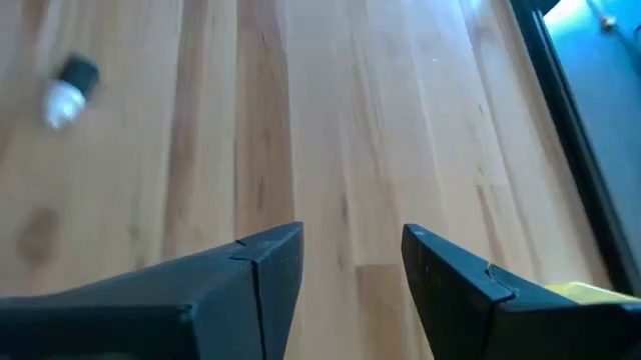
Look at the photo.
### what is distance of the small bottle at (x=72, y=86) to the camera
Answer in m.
Its depth is about 0.207 meters.

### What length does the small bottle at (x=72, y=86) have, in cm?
close to 5.1 centimeters

